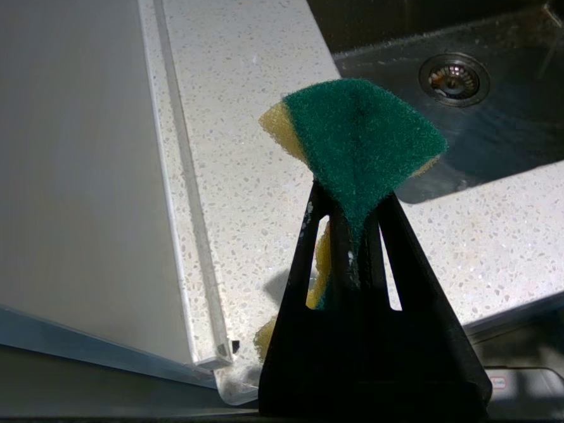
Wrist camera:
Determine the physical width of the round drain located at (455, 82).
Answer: The breadth of the round drain located at (455, 82) is about 11.6 centimeters.
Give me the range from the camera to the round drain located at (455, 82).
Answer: The round drain located at (455, 82) has a depth from the camera of 68.7 centimeters.
